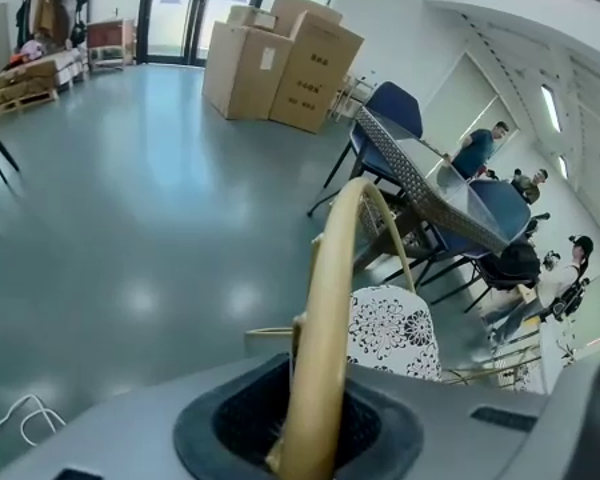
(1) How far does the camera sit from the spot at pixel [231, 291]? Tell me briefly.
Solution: Around 77.6 cm.
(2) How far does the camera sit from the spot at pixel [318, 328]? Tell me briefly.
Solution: Around 7.0 cm.
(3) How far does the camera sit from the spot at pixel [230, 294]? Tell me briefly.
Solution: Around 76.8 cm.
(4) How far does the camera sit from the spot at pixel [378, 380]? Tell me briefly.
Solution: Around 6.6 cm.
